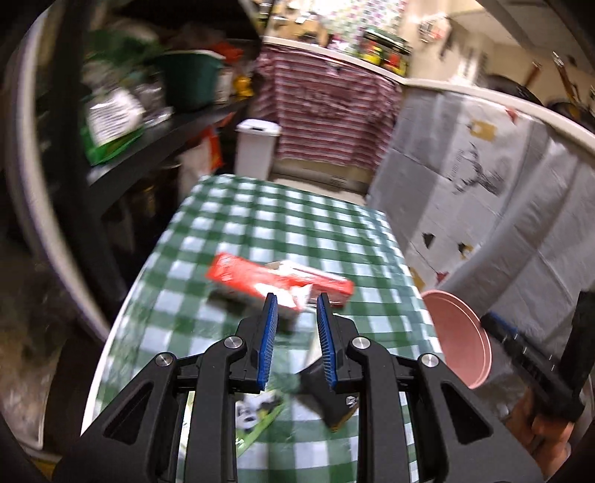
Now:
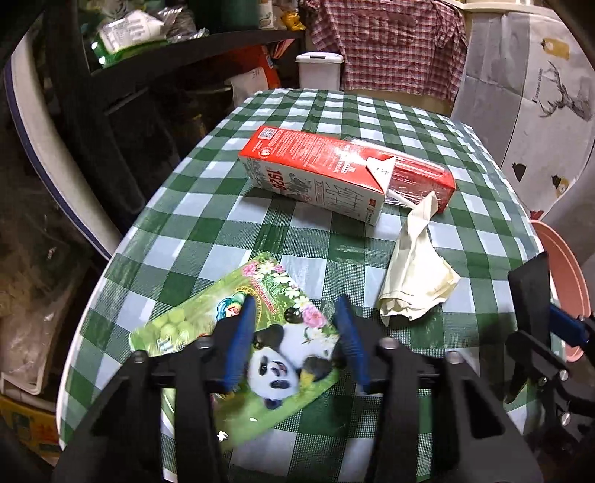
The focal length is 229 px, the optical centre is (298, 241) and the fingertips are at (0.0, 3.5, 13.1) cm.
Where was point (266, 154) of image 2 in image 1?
[227, 279]
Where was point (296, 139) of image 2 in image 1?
[246, 269]
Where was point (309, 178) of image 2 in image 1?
[254, 298]
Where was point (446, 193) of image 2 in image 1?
[345, 297]
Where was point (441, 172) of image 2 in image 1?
[343, 282]
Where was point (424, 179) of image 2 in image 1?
[329, 289]
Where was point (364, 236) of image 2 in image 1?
[288, 330]
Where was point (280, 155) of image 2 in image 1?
[236, 280]
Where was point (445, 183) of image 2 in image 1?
[345, 291]
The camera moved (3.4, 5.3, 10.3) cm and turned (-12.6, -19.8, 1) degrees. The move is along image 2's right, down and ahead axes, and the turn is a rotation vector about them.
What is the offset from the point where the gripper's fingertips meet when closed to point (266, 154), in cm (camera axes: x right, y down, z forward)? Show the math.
Match in image 1: (227, 279)
Lens distortion: too large to triangulate
Depth by eye ≈ 16.6 cm
Right of the camera ≈ -2.5 cm
Down from the camera ≈ -6.7 cm
From the fingertips = (right, down, depth) - fingertips = (-2.5, -6.7, 16.6) - (0.0, 3.5, 13.1) = (-2.5, -10.2, 3.5) cm
Between the fingers? no
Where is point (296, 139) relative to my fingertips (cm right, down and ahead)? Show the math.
Match in image 1: (246, 269)
Lens distortion: too large to triangulate
Depth by eye ≈ 16.7 cm
Right of the camera ≈ -0.2 cm
Down from the camera ≈ -8.0 cm
From the fingertips = (right, down, depth) - fingertips = (-0.2, -8.0, 16.7) - (0.0, 3.5, 13.1) = (-0.2, -11.5, 3.6) cm
Between the fingers? no
